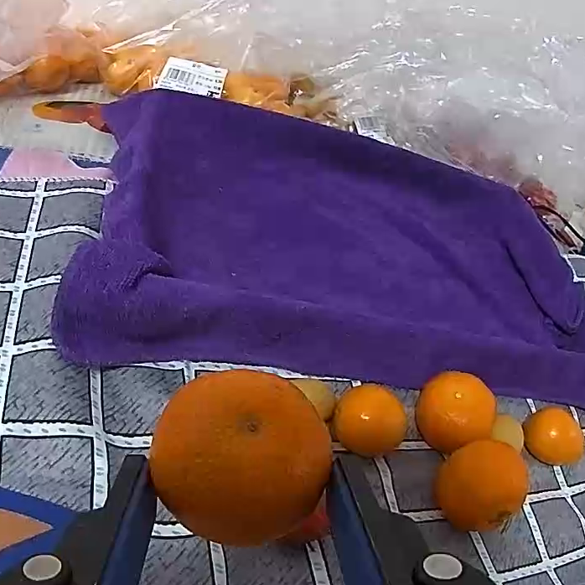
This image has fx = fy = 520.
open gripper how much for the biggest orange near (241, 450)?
roughly 3.9 centimetres
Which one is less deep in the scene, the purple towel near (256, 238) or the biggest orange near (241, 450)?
the biggest orange
